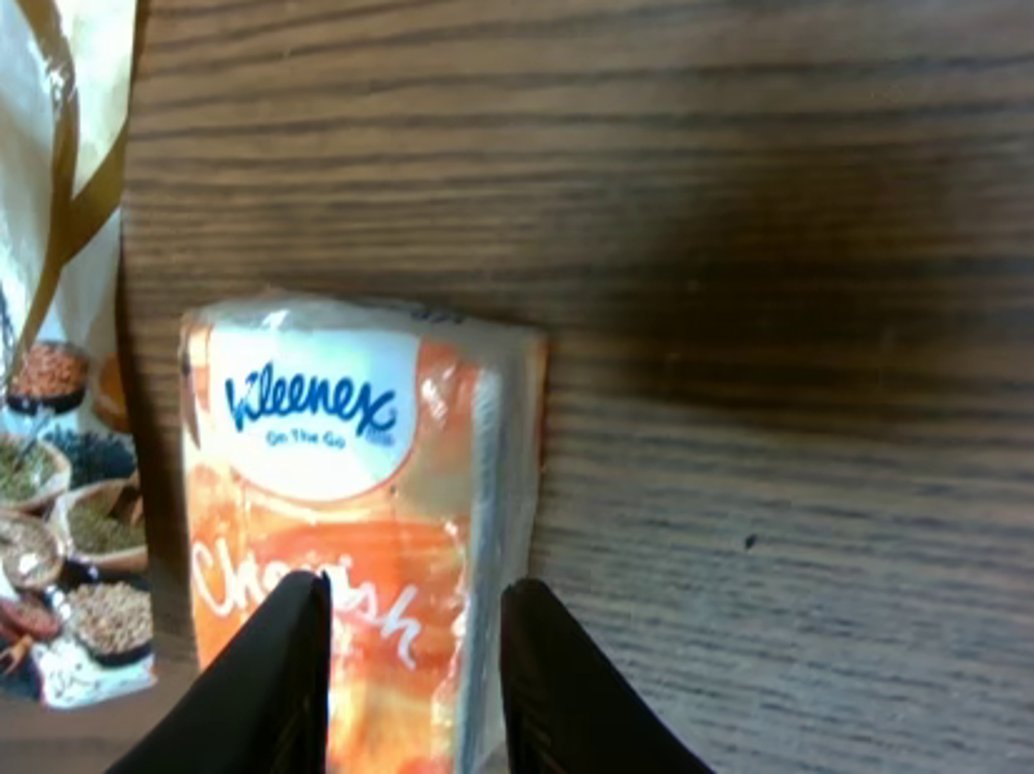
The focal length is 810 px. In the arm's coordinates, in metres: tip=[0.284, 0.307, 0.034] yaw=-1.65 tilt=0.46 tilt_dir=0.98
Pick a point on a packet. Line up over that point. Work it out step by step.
Packet: pixel (361, 407)
Spot straight below the gripper: (474, 549)
Offset right in the image ≈ -0.017 m
Offset up in the image ≈ 0.019 m
Image right, in the arm's axes = (cos(yaw), sin(yaw)) = (cos(-1.65), sin(-1.65)) = (-0.079, -0.997)
Image up, in the arm's axes = (-sin(yaw), cos(yaw)) = (0.997, -0.079)
Move = offset right × image right + offset up × image up = -0.017 × (-0.079, -0.997) + 0.019 × (0.997, -0.079) = (0.020, 0.015) m
Target = tip + move = (0.284, 0.307) + (0.020, 0.015) = (0.304, 0.322) m
Distance to move = √(0.020² + 0.015²) = 0.025 m
Lined up already (within 0.02 m)? 0.025 ≥ 0.02, so no
